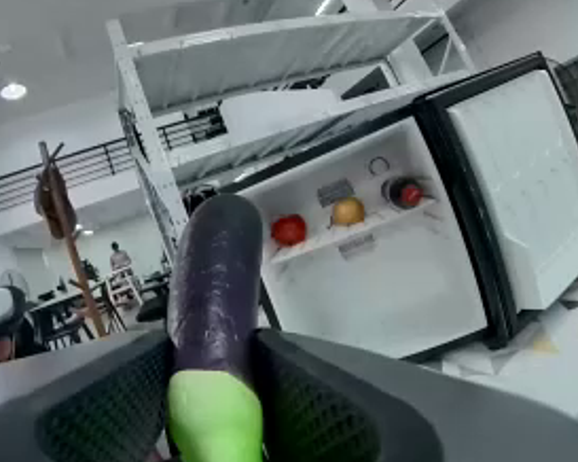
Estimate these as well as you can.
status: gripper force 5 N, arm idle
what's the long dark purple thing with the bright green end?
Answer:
An eggplant
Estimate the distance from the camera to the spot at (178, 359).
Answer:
104 millimeters
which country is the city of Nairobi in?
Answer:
Kenya
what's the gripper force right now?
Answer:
5 N
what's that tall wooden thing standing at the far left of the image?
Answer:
A coat rack with a hat on it
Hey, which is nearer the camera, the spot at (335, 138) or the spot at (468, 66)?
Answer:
the spot at (335, 138)
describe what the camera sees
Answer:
A gripper holds an eggplant in front of an open fridge with a few items on its shelf, with white metal shelving behind it and a room with tables and chairs to the left.
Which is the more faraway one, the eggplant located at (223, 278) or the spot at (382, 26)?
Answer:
the spot at (382, 26)
